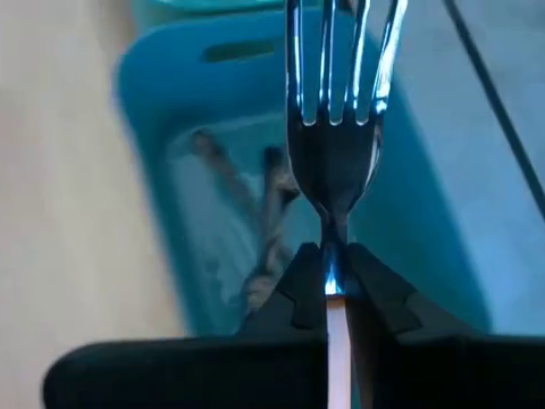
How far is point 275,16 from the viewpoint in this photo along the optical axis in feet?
0.810

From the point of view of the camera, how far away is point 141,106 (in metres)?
0.253

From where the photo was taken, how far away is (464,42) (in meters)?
1.547

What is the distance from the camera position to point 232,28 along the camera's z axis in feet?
0.807

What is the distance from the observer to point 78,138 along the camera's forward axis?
1.005 ft

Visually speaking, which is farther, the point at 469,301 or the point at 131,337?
the point at 131,337

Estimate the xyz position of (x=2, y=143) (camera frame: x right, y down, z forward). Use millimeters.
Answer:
(-206, -47, 292)

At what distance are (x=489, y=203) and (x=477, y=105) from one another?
0.422 metres

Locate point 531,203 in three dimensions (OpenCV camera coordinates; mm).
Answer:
(1049, -2, 1433)

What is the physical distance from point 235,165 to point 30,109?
0.168m

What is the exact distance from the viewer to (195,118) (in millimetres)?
317

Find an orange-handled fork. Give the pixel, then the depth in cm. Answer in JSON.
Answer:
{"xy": [332, 136], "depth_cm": 10.4}

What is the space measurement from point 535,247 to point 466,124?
1.808ft

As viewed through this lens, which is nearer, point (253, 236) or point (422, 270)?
point (422, 270)

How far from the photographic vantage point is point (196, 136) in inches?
12.83

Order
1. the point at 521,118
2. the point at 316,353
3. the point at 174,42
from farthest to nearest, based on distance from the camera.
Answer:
1. the point at 521,118
2. the point at 174,42
3. the point at 316,353

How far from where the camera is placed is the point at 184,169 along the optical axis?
0.319 metres

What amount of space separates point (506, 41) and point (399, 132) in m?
1.816
